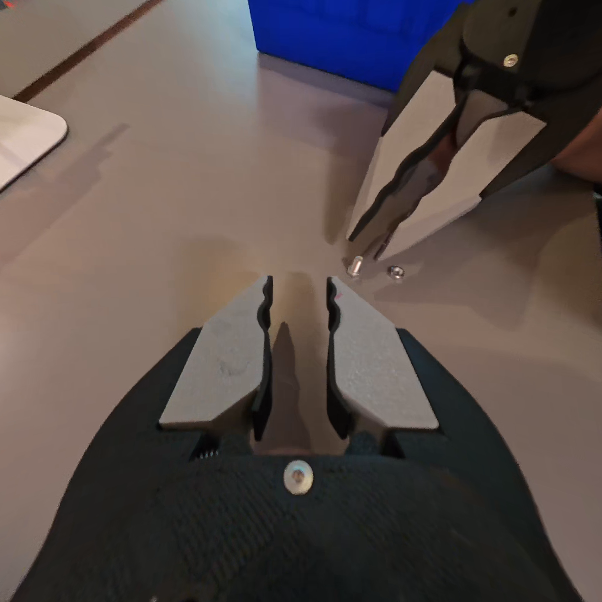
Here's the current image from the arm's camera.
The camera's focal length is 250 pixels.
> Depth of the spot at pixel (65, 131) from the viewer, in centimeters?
25.3 centimeters
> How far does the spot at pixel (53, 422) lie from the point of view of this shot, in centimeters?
15.5 centimeters
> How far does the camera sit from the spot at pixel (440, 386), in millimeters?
72 millimeters
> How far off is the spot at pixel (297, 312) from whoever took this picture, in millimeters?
187 millimeters
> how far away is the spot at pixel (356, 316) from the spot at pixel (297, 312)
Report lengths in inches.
3.6 inches
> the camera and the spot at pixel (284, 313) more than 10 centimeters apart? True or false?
true
